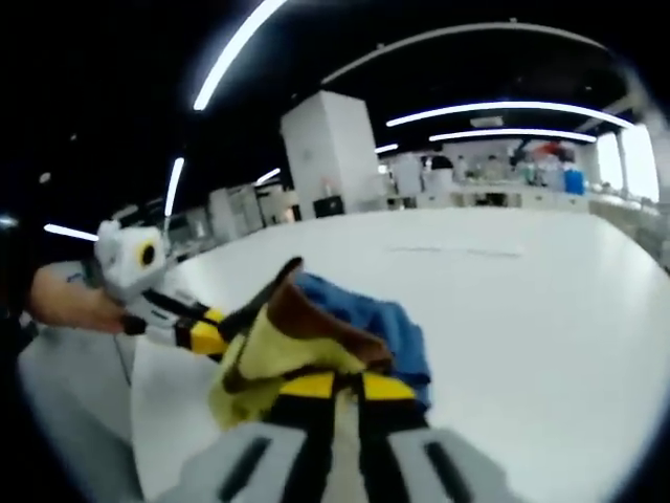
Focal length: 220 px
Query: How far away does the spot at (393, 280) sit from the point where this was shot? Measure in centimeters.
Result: 34.4 centimeters
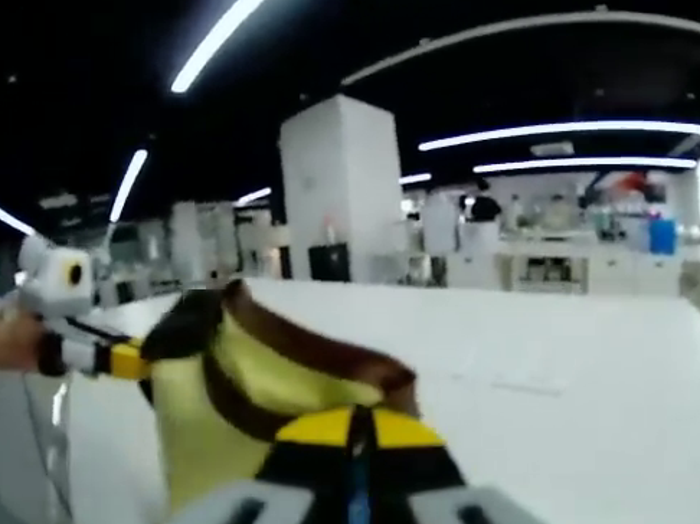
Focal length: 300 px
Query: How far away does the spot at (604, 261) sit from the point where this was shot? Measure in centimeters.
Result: 159.6 centimeters
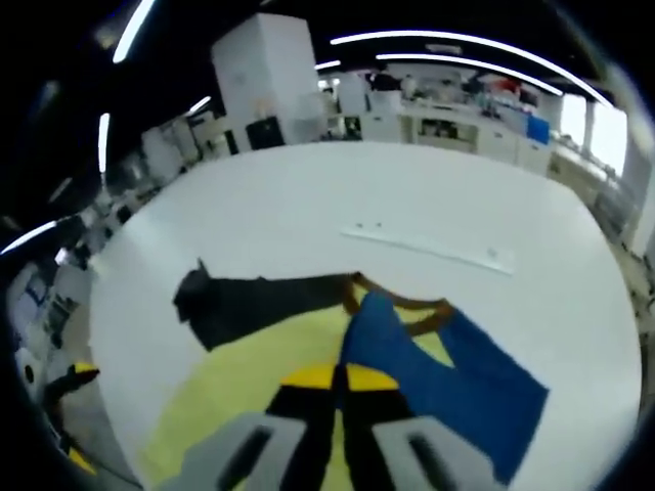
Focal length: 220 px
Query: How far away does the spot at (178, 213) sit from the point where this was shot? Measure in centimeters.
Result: 66.3 centimeters
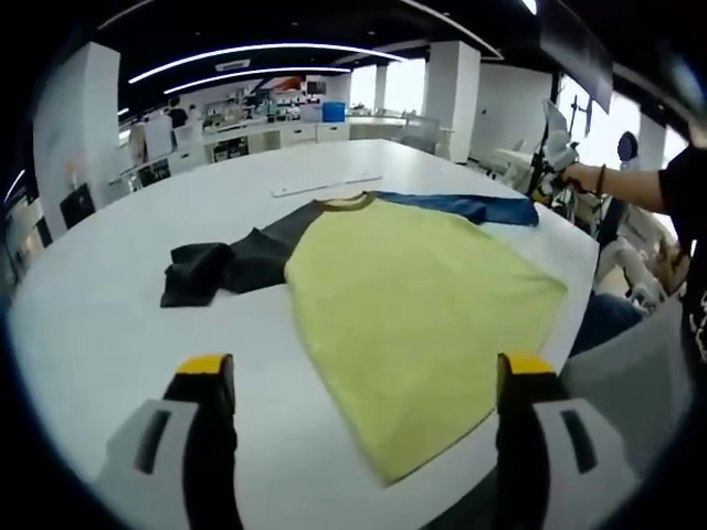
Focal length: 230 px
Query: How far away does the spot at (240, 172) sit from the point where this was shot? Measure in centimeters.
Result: 66.4 centimeters
